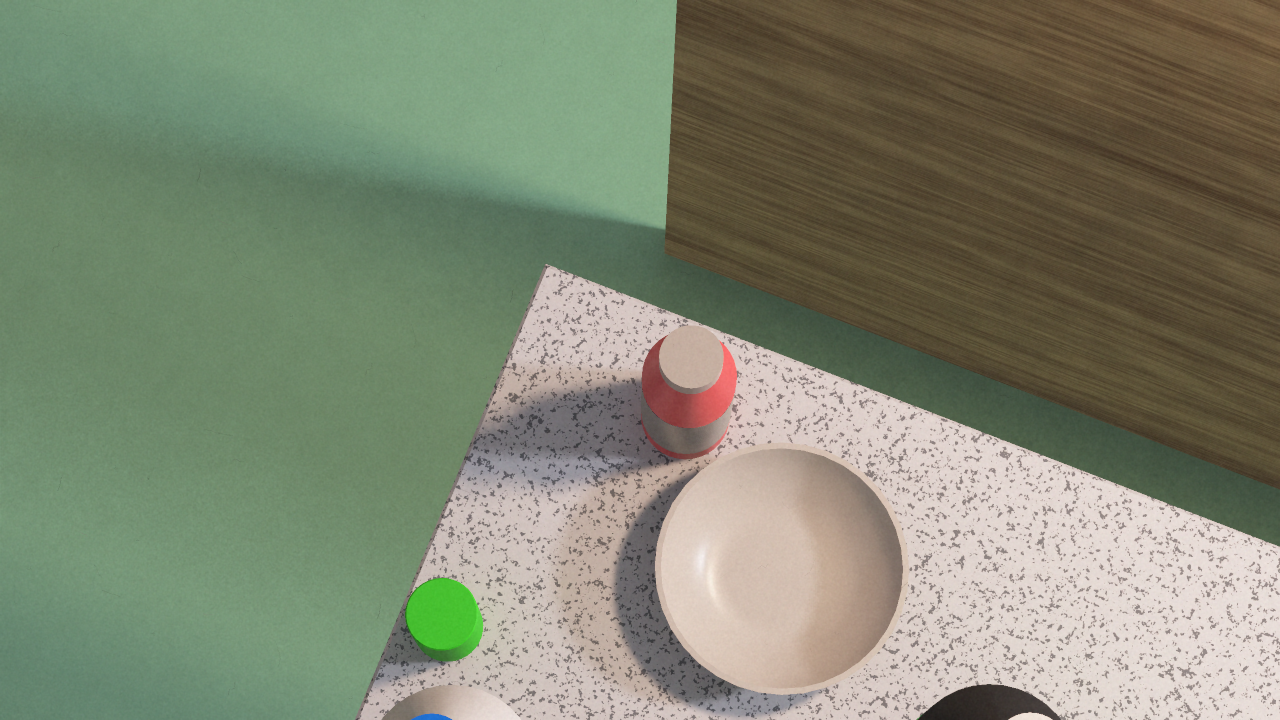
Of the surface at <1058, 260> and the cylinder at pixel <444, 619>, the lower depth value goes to the cylinder at pixel <444, 619>.
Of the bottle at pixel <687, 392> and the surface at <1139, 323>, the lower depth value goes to the bottle at pixel <687, 392>.
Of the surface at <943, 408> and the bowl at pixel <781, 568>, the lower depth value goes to the bowl at pixel <781, 568>.
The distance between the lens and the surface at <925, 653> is 4.4 feet.
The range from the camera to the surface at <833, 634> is 4.4 feet.
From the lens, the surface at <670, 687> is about 4.4 feet away.
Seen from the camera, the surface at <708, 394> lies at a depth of 4.1 feet.
